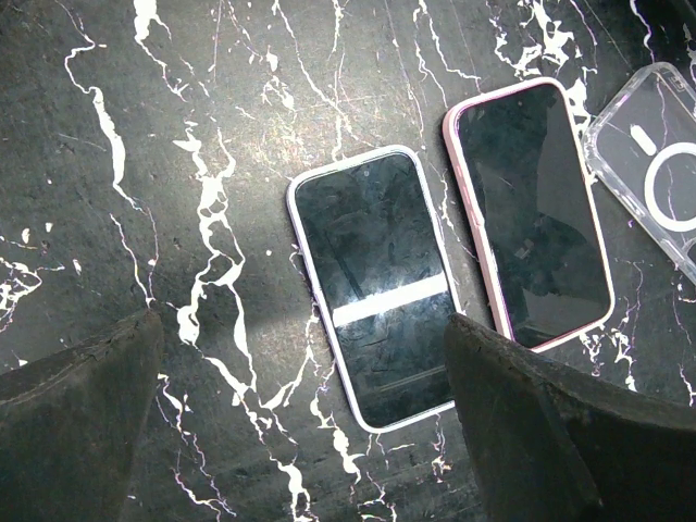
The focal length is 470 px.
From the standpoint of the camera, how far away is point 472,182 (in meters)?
0.27

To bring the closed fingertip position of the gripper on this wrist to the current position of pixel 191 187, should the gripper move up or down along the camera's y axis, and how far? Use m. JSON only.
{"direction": "up", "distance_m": 0.058}

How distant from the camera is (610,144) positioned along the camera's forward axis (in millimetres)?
302

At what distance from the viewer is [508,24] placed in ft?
0.92

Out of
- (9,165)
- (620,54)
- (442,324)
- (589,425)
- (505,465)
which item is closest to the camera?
(589,425)

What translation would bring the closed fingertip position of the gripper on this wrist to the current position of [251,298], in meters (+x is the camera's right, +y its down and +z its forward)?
(-0.038, 0.001, 0.105)

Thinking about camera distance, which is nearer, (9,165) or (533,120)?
(9,165)

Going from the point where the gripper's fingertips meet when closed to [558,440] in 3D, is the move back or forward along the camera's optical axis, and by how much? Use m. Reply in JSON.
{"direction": "back", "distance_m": 0.064}

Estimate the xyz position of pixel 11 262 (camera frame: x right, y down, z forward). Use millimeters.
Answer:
(-169, 1, 221)

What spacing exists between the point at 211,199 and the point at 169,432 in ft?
0.42

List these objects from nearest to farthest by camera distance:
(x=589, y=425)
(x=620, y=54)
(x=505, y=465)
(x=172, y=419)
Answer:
1. (x=589, y=425)
2. (x=505, y=465)
3. (x=172, y=419)
4. (x=620, y=54)

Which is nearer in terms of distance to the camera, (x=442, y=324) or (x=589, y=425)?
(x=589, y=425)

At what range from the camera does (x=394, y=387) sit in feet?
0.88

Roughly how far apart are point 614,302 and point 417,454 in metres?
0.15

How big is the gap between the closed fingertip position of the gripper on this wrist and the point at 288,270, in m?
0.11

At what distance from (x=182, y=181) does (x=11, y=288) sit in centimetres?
10.1

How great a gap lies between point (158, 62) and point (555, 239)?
0.24 meters

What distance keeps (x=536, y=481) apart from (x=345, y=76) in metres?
0.22

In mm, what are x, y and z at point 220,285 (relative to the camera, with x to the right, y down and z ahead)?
(-69, 13, 248)

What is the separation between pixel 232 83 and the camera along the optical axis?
0.794 feet

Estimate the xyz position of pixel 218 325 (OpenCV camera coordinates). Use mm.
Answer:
(-71, 35, 249)

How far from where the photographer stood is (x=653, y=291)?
0.32 m

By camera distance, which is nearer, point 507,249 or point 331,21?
point 331,21

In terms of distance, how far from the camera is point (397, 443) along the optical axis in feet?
0.92

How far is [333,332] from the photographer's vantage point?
259mm

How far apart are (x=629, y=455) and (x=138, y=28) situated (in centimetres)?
25.9

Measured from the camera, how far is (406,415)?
0.27 metres
